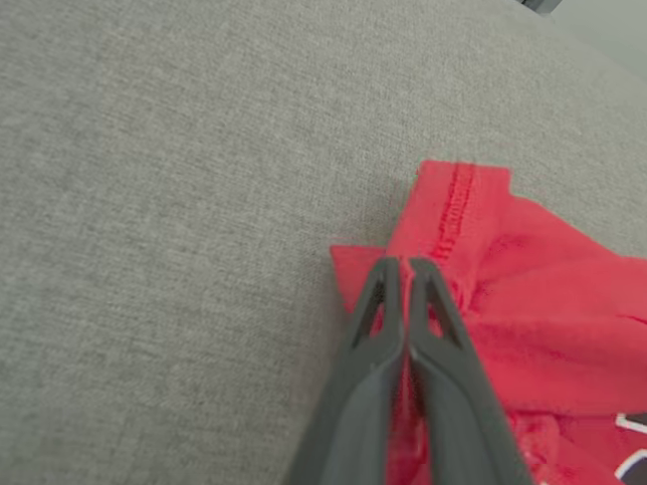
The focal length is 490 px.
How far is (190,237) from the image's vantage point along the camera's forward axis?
5.72 inches

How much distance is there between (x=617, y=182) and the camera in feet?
0.789

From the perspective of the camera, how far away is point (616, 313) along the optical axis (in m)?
0.147

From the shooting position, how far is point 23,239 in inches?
5.18

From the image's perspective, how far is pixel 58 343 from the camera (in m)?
0.124

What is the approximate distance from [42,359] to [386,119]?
0.450ft

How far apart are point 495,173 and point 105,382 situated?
0.124 metres

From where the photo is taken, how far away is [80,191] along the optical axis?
141 millimetres

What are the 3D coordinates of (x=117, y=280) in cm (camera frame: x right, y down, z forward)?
(-5.1, 0.9, 13.4)

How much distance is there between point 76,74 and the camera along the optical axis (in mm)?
157

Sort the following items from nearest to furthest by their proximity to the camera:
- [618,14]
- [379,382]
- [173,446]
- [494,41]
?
[379,382] < [173,446] < [494,41] < [618,14]

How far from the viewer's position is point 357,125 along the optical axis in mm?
188

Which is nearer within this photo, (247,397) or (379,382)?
(379,382)

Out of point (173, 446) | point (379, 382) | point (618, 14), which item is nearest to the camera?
point (379, 382)

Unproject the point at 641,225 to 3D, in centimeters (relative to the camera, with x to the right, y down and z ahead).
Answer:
(16.6, -0.9, 23.0)

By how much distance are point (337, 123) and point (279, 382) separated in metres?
0.097

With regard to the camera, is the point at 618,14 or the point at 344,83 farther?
the point at 618,14

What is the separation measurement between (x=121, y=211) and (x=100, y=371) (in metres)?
0.042

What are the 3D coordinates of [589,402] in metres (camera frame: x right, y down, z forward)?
(0.086, 0.052, 0.146)

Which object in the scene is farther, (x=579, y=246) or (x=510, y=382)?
(x=579, y=246)

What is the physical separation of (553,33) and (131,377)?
0.347 m

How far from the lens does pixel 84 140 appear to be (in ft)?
0.487

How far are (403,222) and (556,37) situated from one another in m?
0.274
